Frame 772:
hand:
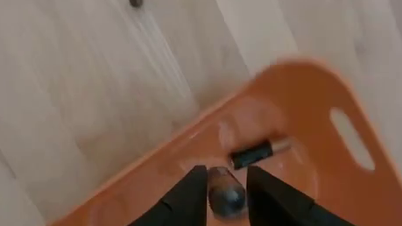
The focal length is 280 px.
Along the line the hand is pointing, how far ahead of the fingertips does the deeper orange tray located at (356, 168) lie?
68 mm

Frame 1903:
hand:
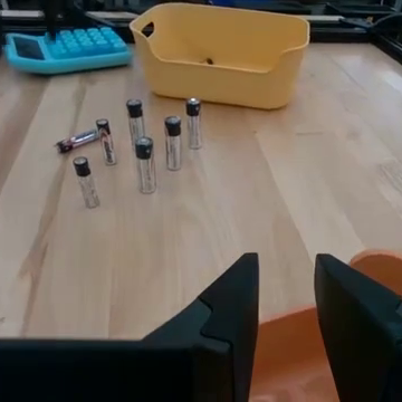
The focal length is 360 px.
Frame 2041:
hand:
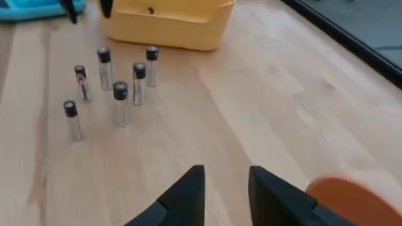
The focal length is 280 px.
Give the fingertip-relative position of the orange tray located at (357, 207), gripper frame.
right by 87 mm; down by 55 mm; forward by 52 mm

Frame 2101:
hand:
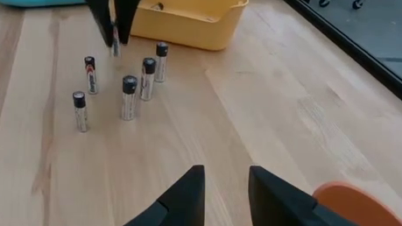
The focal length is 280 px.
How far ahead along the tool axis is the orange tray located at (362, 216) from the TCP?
52 mm

